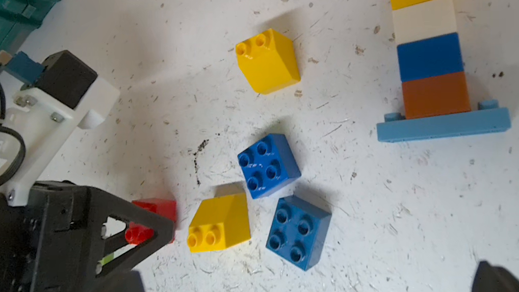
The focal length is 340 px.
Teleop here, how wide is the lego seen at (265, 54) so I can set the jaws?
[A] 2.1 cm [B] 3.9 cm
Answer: B
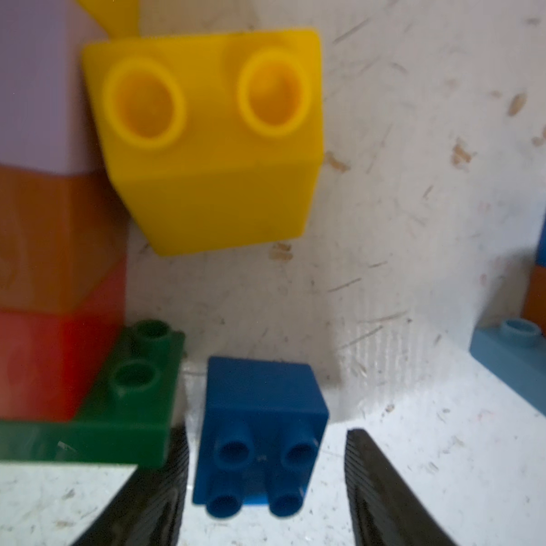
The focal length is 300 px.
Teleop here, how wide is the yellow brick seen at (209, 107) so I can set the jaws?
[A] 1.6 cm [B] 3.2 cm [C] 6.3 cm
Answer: B
